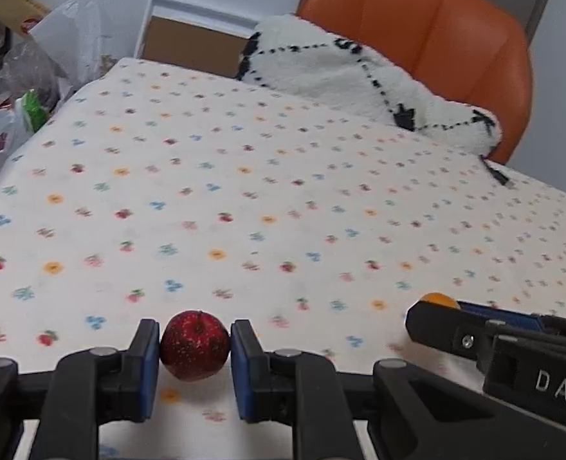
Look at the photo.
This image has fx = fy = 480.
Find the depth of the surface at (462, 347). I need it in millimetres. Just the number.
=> 170
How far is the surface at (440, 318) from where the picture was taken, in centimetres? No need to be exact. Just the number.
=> 18
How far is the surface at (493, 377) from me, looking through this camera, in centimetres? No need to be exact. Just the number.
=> 14
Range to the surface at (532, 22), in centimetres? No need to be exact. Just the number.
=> 154
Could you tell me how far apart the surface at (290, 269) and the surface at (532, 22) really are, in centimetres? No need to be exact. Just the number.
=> 180
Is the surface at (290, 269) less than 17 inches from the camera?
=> Yes
